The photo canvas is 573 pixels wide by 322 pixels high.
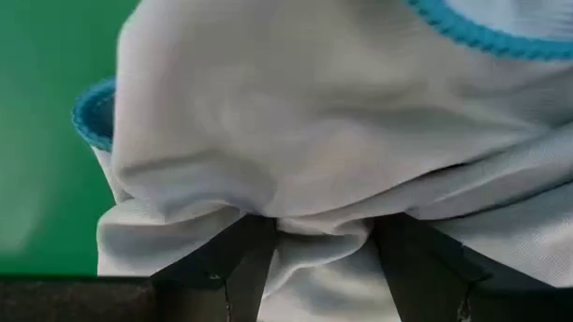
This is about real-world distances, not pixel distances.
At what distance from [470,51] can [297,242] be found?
0.070 metres

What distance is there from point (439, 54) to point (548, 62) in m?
0.026

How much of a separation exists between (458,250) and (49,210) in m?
0.145

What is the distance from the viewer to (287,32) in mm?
69

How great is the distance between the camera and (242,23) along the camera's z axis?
68 mm

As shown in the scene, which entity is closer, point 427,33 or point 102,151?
point 427,33

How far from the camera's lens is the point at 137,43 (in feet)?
0.225

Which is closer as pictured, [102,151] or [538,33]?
[538,33]

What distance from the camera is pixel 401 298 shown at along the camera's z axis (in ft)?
0.270

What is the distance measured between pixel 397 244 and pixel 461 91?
4.3 centimetres

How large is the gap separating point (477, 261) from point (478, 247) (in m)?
0.028

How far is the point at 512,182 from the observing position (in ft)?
0.272

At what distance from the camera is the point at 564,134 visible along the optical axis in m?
0.078

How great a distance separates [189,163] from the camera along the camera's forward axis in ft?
0.288

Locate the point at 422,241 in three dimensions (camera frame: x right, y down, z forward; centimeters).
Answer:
(3.3, 2.0, 7.4)

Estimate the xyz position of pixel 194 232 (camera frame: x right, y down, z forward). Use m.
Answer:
(-0.031, 0.024, 0.100)

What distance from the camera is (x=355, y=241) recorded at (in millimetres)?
94

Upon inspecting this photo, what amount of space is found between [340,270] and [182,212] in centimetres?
5.5

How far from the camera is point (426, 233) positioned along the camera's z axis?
0.078 metres

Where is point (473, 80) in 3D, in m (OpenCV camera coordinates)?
(0.045, -0.020, 0.073)
